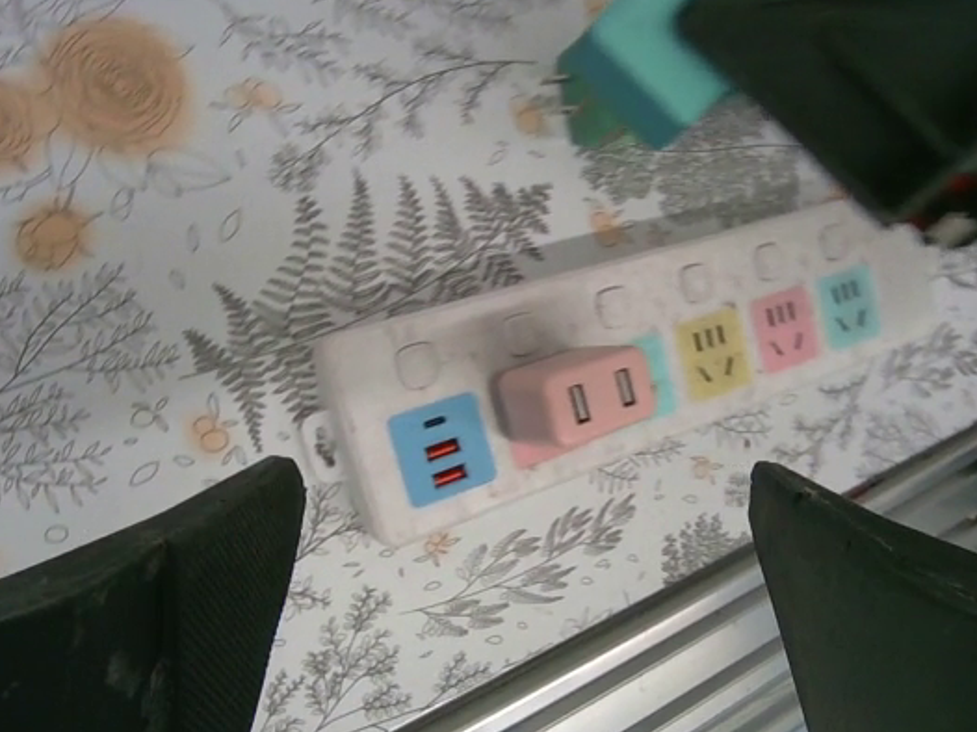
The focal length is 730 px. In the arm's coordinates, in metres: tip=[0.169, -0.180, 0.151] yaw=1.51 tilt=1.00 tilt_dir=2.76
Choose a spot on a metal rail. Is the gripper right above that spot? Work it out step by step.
Metal rail: pixel (636, 677)
Going straight down, the gripper lands at: (385, 452)
Error right in the image ≈ 0.126 m
Error up in the image ≈ -0.107 m
Image right, in the arm's axes = (cos(yaw), sin(yaw)) = (cos(1.51), sin(1.51)) = (0.061, 0.998)
Image up, in the arm's axes = (-sin(yaw), cos(yaw)) = (-0.998, 0.061)
Move = error right × image right + error up × image up = 0.126 × (0.061, 0.998) + (-0.107) × (-0.998, 0.061) = (0.114, 0.119) m
Target = tip + move = (0.169, -0.180) + (0.114, 0.119) = (0.283, -0.061) m
Distance to move = √(0.114² + 0.119²) = 0.165 m
Lined up (within 0.02 m)? 0.165 ≥ 0.02, so no
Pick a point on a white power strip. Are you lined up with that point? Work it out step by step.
White power strip: pixel (487, 353)
Going straight down, the gripper lands at: (385, 452)
Error right in the image ≈ 0.037 m
Error up in the image ≈ 0.035 m
Image right, in the arm's axes = (cos(yaw), sin(yaw)) = (cos(1.51), sin(1.51)) = (0.061, 0.998)
Image up, in the arm's axes = (-sin(yaw), cos(yaw)) = (-0.998, 0.061)
Move = error right × image right + error up × image up = 0.037 × (0.061, 0.998) + 0.035 × (-0.998, 0.061) = (-0.033, 0.039) m
Target = tip + move = (0.169, -0.180) + (-0.033, 0.039) = (0.136, -0.141) m
Distance to move = √((-0.033)² + 0.039²) = 0.051 m
Lined up (within 0.02 m)? 0.051 ≥ 0.02, so no
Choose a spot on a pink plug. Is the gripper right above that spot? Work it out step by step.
Pink plug: pixel (576, 400)
Going straight down, the gripper lands at: (385, 452)
Error right in the image ≈ 0.049 m
Error up in the image ≈ 0.017 m
Image right, in the arm's axes = (cos(yaw), sin(yaw)) = (cos(1.51), sin(1.51)) = (0.061, 0.998)
Image up, in the arm's axes = (-sin(yaw), cos(yaw)) = (-0.998, 0.061)
Move = error right × image right + error up × image up = 0.049 × (0.061, 0.998) + 0.017 × (-0.998, 0.061) = (-0.014, 0.050) m
Target = tip + move = (0.169, -0.180) + (-0.014, 0.050) = (0.155, -0.130) m
Distance to move = √((-0.014)² + 0.050²) = 0.052 m
Lined up (within 0.02 m)? 0.052 ≥ 0.02, so no
